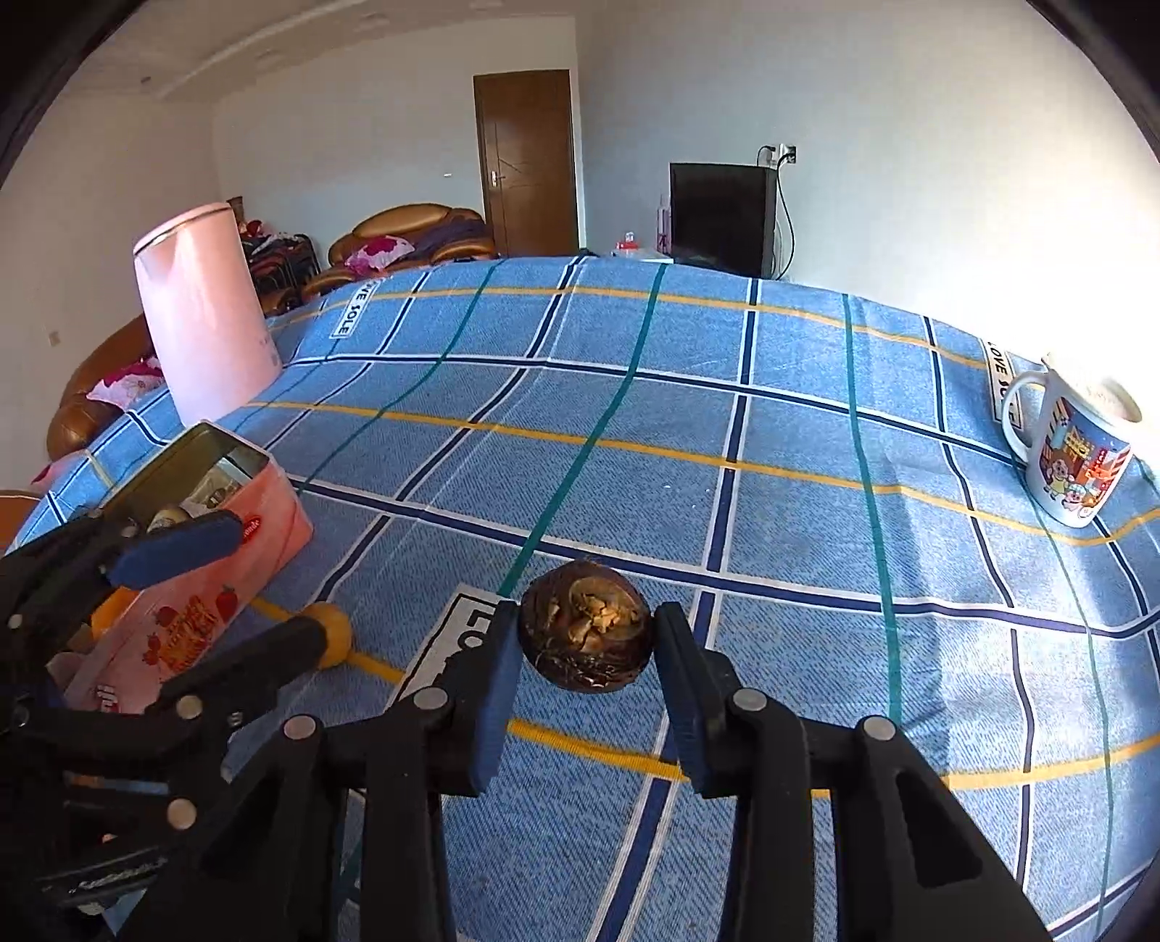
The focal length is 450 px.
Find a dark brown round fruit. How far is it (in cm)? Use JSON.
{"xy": [583, 627], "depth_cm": 10.2}
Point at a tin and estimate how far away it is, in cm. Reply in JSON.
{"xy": [252, 536], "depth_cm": 16.6}
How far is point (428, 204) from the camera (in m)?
3.021
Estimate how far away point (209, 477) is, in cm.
24.0
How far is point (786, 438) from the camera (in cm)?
24.2
